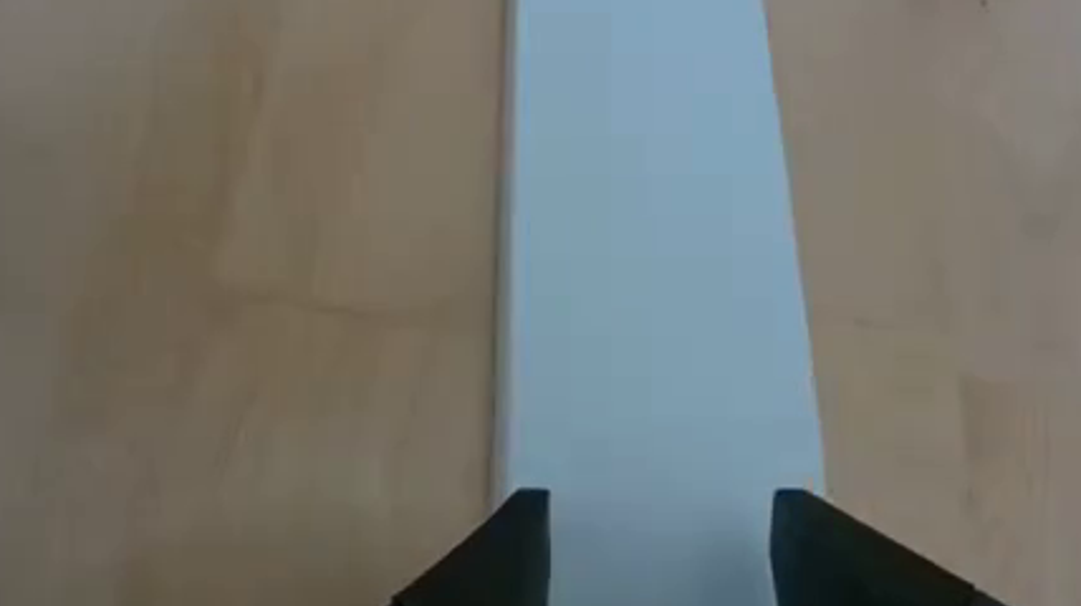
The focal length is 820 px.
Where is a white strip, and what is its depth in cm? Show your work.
Position in the image: (657, 410)
Edge pixels: (501, 392), (809, 379)
Apparent size = sqrt((809 - 501)^2 + (392 - 379)^2) = 308 px
Actual size: about 5.1 cm
Distance from the camera = focal length * actual size / apparent size = 820 * 5.1 / 308 = 13.6 cm
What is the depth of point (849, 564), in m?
0.082
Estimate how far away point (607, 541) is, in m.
0.117
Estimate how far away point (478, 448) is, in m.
0.119
